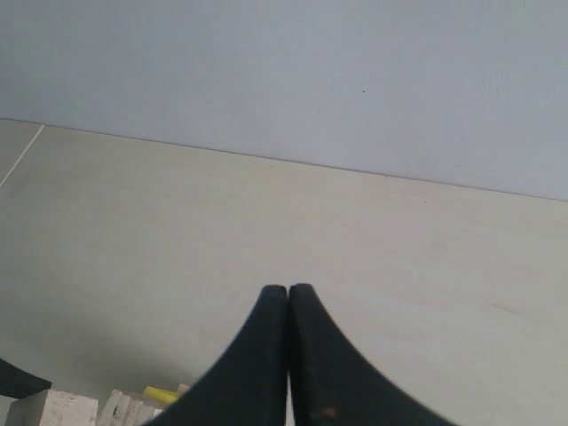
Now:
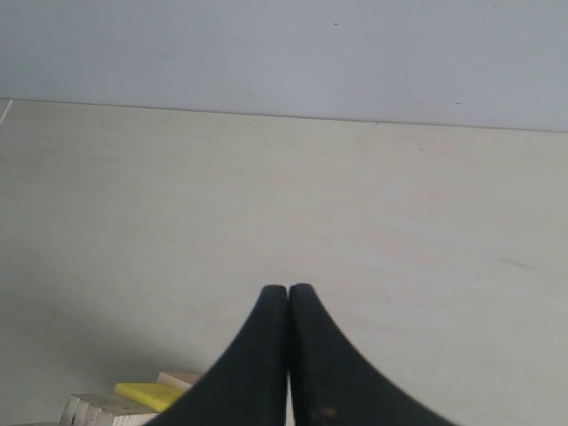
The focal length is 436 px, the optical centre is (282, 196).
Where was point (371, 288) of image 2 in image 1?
[375, 322]
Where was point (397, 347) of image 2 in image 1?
[397, 376]
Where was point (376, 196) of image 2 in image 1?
[383, 240]
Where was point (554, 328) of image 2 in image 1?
[536, 367]
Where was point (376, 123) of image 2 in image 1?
[386, 176]
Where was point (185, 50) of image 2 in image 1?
[224, 98]
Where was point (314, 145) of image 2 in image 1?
[329, 190]
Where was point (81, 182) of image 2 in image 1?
[105, 206]
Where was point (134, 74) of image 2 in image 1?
[171, 113]
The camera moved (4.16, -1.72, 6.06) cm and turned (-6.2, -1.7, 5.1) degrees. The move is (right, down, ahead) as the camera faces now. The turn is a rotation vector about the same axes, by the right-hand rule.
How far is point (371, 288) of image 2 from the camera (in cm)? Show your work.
Match in image 1: (375, 322)
Lens distortion: small
With the camera's turn undone = (375, 322) rotated by (6.2, 1.7, -5.1) degrees = (395, 264)
Shift in x = 395 - 371 = 24 px
Pixels from centre = 395 - 282 = 113 px
Depth = (focal length * move right - pixels from centre * move ahead) / shift = (436 * 4.16 - 113 * 6.06) / 24 = (1813.76 - 684.78) / 24 = 1128.98 / 24 = 47.0 cm
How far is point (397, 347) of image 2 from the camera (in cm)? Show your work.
Match in image 1: (397, 376)
Lens distortion: small
With the camera's turn undone = (397, 376) rotated by (6.2, 1.7, -5.1) degrees = (420, 313)
Shift in y = 313 - 347 = -34 px
Pixels from centre = 313 - 196 = 117 px
Depth = (focal length * move down - pixels from centre * move ahead) / shift = (436 * (-1.72) - 117 * 6.06) / (-34) = (-749.92 - 709.02) / (-34) = -1458.94 / (-34) = 42.9 cm
